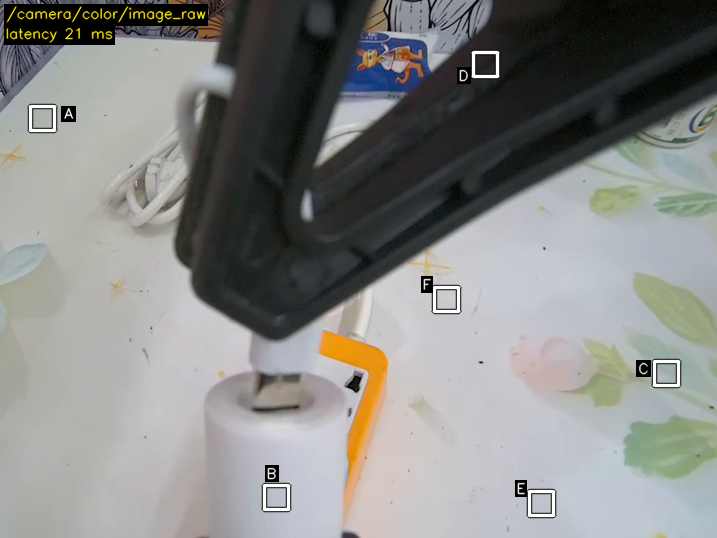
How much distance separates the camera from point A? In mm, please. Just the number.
418

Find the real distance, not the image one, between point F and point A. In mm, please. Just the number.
408

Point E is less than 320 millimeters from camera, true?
yes

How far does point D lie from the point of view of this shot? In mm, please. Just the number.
71

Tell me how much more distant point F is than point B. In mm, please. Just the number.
241

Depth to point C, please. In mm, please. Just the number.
287

